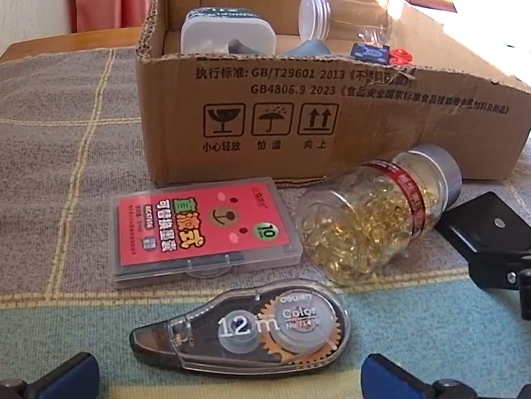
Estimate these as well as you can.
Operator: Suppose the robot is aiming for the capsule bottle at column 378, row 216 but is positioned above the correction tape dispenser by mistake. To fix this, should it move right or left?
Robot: Right.
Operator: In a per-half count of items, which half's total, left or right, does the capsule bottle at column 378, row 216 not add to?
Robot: Left.
